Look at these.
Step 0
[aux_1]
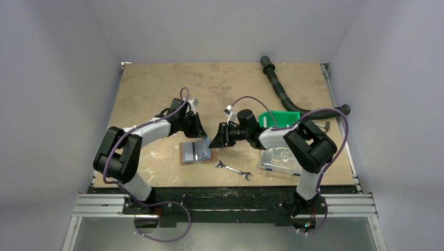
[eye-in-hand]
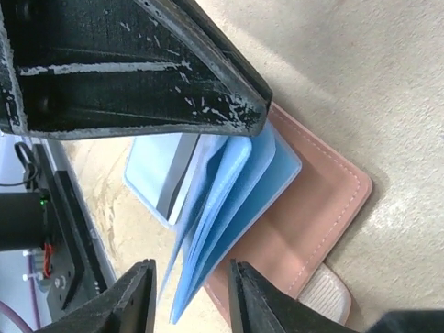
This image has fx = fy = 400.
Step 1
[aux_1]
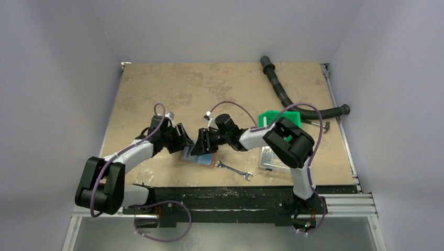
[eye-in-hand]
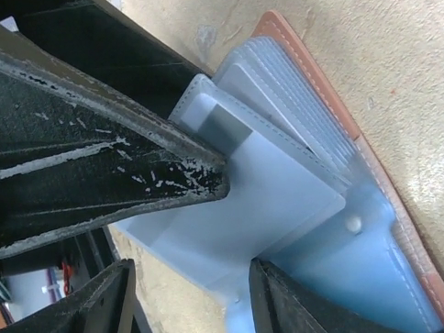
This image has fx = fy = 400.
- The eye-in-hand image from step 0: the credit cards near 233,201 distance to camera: 15.8 centimeters.
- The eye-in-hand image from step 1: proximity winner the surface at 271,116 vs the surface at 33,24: The surface at 271,116.
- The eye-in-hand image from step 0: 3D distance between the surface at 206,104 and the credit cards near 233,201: 4.4 centimeters.
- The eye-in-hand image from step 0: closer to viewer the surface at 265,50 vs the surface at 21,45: The surface at 21,45.
